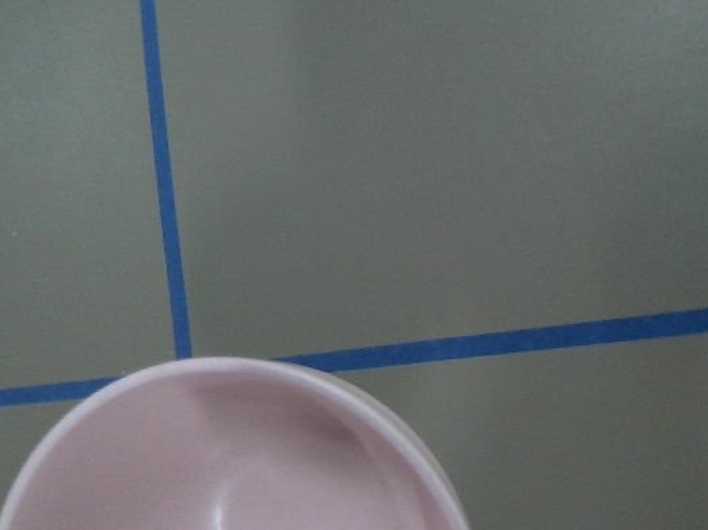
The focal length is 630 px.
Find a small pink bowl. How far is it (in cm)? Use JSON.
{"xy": [202, 469], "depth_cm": 19.1}
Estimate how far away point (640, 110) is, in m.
0.262
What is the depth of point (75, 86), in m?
0.349
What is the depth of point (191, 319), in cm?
32.1
